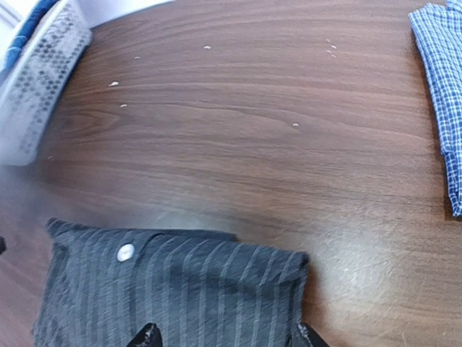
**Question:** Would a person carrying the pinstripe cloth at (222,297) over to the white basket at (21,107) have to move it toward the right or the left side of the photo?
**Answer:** left

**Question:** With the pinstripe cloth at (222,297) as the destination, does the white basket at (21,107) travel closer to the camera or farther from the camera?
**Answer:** closer

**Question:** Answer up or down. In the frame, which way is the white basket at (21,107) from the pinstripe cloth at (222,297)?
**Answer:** up

